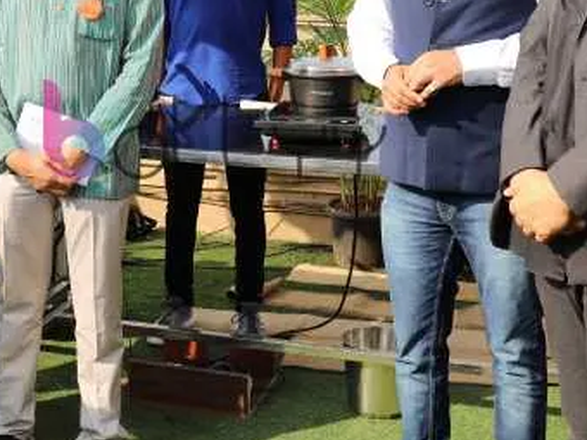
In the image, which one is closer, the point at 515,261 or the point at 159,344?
the point at 515,261

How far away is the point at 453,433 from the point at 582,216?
1.88 metres

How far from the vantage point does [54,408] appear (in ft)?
12.9

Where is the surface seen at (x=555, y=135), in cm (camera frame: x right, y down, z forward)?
(55, -18, 222)

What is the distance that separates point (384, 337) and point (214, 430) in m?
0.75

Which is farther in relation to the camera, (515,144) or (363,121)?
(363,121)

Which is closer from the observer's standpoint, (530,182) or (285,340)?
(530,182)

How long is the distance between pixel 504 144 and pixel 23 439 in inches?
77.3

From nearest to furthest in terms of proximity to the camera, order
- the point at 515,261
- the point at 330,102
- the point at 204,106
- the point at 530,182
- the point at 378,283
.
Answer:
the point at 530,182
the point at 515,261
the point at 330,102
the point at 204,106
the point at 378,283

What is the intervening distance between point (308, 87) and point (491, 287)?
959 mm

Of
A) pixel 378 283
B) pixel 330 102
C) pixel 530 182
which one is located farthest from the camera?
pixel 378 283

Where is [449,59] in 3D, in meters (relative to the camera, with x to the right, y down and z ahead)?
(0.39, -0.41, 2.64)

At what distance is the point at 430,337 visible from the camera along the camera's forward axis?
2962 mm

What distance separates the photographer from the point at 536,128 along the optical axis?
7.42 ft

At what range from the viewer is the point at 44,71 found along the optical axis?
3.07 metres

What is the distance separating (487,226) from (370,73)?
1.79 feet

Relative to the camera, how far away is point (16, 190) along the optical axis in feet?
10.3

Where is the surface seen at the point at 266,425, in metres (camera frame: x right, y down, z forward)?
(-0.10, 0.73, 3.84)

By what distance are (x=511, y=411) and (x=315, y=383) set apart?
1430 millimetres

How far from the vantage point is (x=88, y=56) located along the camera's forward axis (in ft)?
10.1

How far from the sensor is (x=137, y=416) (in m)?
3.90

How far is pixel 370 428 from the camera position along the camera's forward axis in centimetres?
383

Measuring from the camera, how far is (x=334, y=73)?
3346 millimetres
